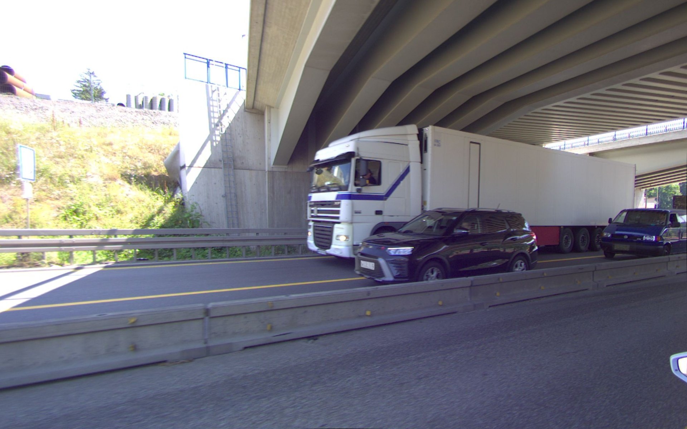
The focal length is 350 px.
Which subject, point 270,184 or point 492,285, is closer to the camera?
point 492,285

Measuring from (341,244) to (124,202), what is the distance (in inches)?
377

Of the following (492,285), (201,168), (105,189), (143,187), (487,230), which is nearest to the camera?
(492,285)

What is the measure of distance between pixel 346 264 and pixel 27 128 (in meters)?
15.1

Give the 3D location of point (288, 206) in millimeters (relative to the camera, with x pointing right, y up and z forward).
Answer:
(-2922, 535, 17718)

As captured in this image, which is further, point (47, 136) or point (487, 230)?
point (47, 136)

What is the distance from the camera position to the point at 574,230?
14951mm

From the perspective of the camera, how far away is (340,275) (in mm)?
8156

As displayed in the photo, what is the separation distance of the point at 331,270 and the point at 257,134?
11.3 metres

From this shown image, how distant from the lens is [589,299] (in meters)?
6.42

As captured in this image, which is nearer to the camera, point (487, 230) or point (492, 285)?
point (492, 285)

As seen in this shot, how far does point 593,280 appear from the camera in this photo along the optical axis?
7.77 metres

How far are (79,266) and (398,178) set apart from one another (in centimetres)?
842

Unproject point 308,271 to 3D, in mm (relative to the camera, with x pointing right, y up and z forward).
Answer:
(-931, -1285, 8643)

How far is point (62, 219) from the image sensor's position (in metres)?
12.1

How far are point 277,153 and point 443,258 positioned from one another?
11.0 meters

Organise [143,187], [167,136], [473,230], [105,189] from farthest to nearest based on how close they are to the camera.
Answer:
[167,136]
[143,187]
[105,189]
[473,230]

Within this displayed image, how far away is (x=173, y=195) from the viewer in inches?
573

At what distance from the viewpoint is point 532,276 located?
6634 millimetres

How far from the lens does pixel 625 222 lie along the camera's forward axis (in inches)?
518

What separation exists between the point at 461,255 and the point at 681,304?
3775 millimetres

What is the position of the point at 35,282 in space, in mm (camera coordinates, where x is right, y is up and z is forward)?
(-5993, -1216, 6809)

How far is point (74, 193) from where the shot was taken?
12.9 metres
